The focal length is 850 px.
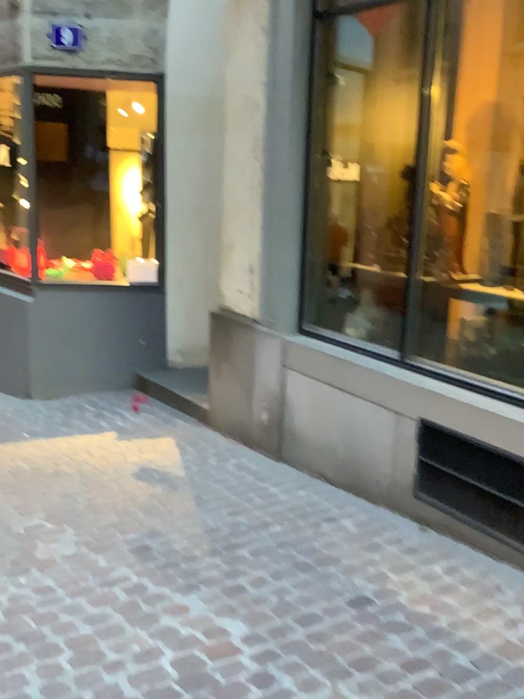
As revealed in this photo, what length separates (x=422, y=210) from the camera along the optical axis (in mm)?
4080

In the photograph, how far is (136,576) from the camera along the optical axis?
3.02 metres

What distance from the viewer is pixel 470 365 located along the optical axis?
11.4 feet

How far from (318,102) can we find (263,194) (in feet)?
1.77

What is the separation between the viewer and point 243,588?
114 inches

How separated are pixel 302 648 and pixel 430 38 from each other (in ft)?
9.72

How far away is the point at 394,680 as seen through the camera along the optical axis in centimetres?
226

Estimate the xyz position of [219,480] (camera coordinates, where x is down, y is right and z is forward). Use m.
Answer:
(0.64, -0.20, 4.10)

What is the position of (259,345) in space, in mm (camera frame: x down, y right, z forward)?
(-20, -13, 4499)

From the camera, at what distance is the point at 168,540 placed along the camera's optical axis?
3.36m

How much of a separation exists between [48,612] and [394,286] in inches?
82.7

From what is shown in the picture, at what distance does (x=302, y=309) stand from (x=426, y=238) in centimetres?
72

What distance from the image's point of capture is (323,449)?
13.3 ft

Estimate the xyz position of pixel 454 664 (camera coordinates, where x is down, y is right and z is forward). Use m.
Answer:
(0.88, 0.54, 2.33)

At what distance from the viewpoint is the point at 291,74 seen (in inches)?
161

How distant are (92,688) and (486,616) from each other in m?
1.21

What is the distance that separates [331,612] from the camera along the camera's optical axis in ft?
8.82

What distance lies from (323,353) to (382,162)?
3.31 feet
